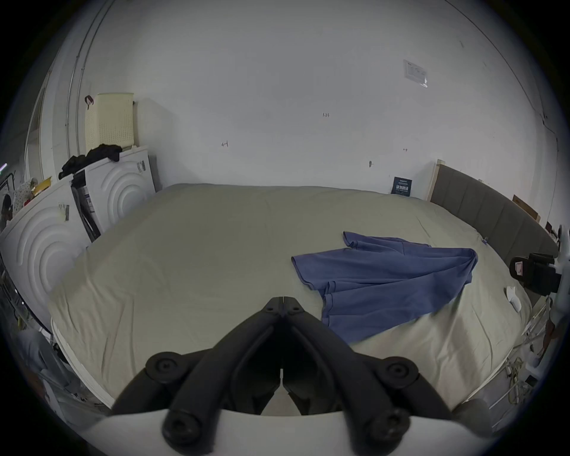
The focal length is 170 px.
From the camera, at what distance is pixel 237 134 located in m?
0.945

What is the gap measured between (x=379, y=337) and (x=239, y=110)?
122.3 cm

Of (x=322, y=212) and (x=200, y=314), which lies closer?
(x=200, y=314)

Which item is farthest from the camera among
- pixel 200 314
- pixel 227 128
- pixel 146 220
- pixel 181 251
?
pixel 227 128

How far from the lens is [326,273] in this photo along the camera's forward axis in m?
0.392

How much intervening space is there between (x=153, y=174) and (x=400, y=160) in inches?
75.60

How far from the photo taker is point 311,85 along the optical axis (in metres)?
0.763

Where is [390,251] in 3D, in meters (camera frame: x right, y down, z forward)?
(0.310, 0.069, 0.433)

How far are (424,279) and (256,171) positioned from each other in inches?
41.76

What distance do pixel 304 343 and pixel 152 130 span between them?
5.109 ft

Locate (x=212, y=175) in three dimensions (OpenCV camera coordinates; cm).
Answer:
(-51.8, -38.1, 108.5)

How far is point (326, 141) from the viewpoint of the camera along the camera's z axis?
950 mm

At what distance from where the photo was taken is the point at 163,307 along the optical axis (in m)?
0.282

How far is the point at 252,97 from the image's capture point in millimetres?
816

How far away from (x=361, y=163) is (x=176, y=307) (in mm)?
1201

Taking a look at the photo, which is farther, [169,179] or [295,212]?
[169,179]

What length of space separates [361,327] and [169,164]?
1.466m

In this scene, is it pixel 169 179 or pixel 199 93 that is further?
pixel 169 179

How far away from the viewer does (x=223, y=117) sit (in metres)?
0.879

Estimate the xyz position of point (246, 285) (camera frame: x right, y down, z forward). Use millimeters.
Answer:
(-89, 130, 364)

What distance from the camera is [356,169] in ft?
3.381

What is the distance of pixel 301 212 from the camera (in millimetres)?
688

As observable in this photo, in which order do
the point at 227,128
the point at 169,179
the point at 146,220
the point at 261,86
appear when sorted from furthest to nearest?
the point at 169,179
the point at 227,128
the point at 261,86
the point at 146,220
